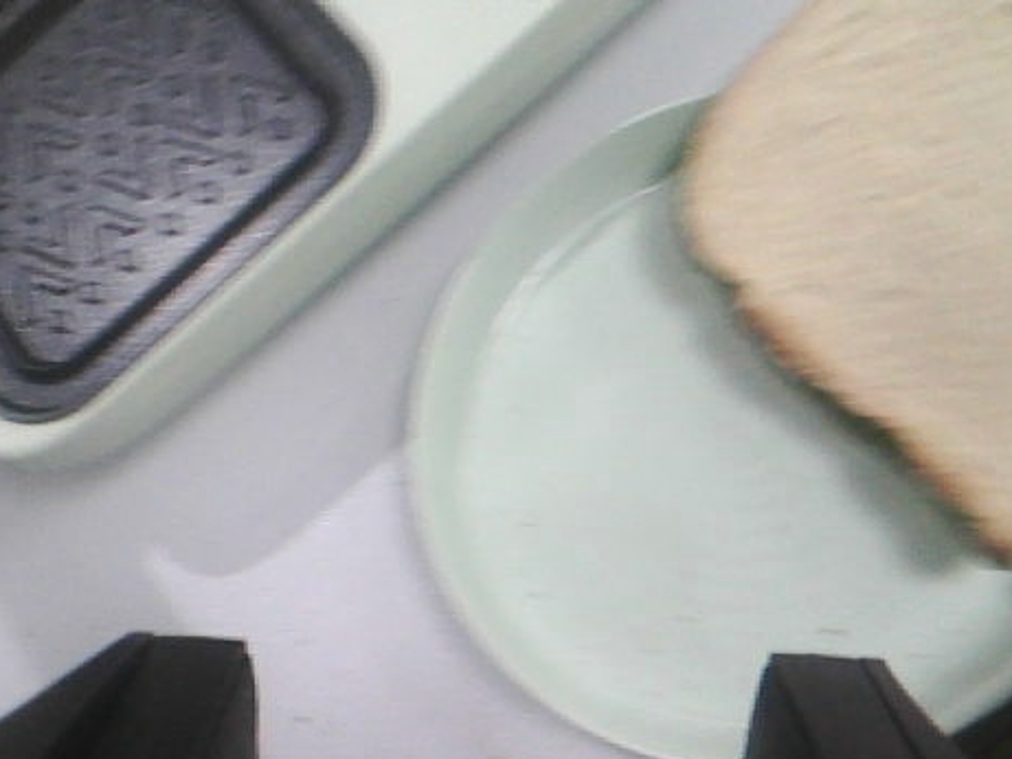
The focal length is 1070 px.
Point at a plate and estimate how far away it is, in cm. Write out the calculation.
Location: (648, 514)
Edges: (471, 262), (957, 722)
Span in pixels = sqrt((957 - 471)^2 + (722 - 262)^2) = 669 px
Actual span ≈ 17.5 cm
Distance = focal length * actual span / span in pixels = 1070 * 17.5 / 669 = 28.0 cm
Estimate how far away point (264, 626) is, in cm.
32.4
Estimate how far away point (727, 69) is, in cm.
32.5
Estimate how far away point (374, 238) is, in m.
0.308
